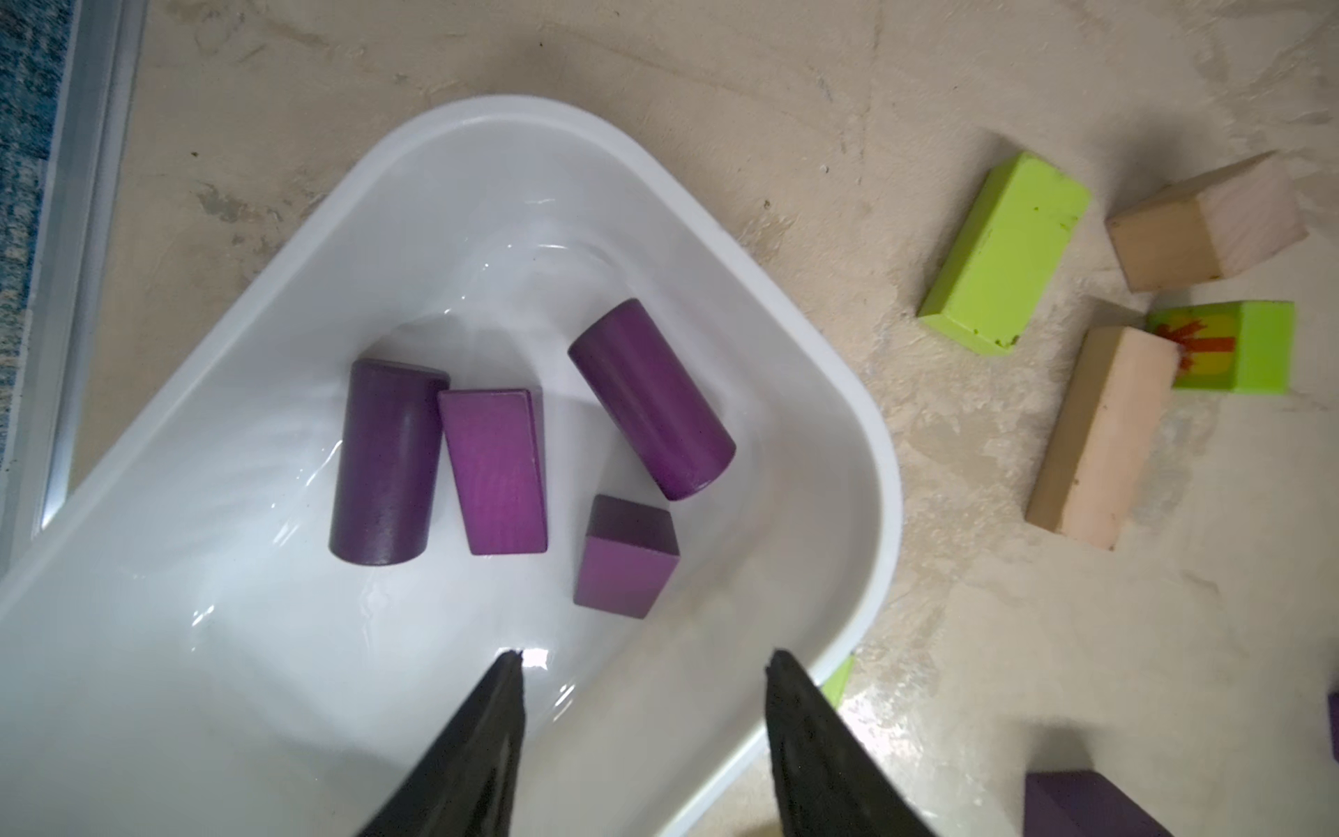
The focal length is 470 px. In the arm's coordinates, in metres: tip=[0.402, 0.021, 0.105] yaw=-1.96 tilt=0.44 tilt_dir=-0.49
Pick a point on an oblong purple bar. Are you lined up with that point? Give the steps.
Oblong purple bar: pixel (495, 471)
Going straight down, the gripper lands at: (641, 570)
Offset right in the image ≈ -0.048 m
Offset up in the image ≈ 0.028 m
Image right, in the arm's axes = (cos(yaw), sin(yaw)) = (cos(-1.96), sin(-1.96)) = (-0.379, -0.925)
Image up, in the arm's axes = (-sin(yaw), cos(yaw)) = (0.925, -0.379)
Move = offset right · image right + offset up · image up = -0.048 · (-0.379, -0.925) + 0.028 · (0.925, -0.379) = (0.044, 0.034) m
Target = tip + move = (0.402, 0.021) + (0.044, 0.034) = (0.446, 0.055) m
Length of the move = √(0.044² + 0.034²) = 0.056 m
Lined up (within 0.02 m)? 0.056 ≥ 0.02, so no
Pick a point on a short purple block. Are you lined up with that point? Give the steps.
Short purple block: pixel (627, 558)
Going straight down, the gripper lands at: (641, 570)
Offset right in the image ≈ -0.005 m
Offset up in the image ≈ 0.003 m
Image right, in the arm's axes = (cos(yaw), sin(yaw)) = (cos(-1.96), sin(-1.96)) = (-0.379, -0.925)
Image up, in the arm's axes = (-sin(yaw), cos(yaw)) = (0.925, -0.379)
Move = offset right · image right + offset up · image up = -0.005 · (-0.379, -0.925) + 0.003 · (0.925, -0.379) = (0.005, 0.003) m
Target = tip + move = (0.402, 0.021) + (0.005, 0.003) = (0.407, 0.024) m
Length of the move = √(0.005² + 0.003²) = 0.006 m
Lined up (within 0.02 m)? 0.006 < 0.02, so yes
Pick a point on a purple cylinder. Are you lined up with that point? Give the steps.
Purple cylinder: pixel (386, 463)
Going straight down, the gripper lands at: (641, 570)
Offset right in the image ≈ -0.078 m
Offset up in the image ≈ 0.033 m
Image right, in the arm's axes = (cos(yaw), sin(yaw)) = (cos(-1.96), sin(-1.96)) = (-0.379, -0.925)
Image up, in the arm's axes = (-sin(yaw), cos(yaw)) = (0.925, -0.379)
Move = offset right · image right + offset up · image up = -0.078 · (-0.379, -0.925) + 0.033 · (0.925, -0.379) = (0.060, 0.060) m
Target = tip + move = (0.402, 0.021) + (0.060, 0.060) = (0.462, 0.081) m
Length of the move = √(0.060² + 0.060²) = 0.085 m
Lined up (within 0.02 m)? 0.085 ≥ 0.02, so no
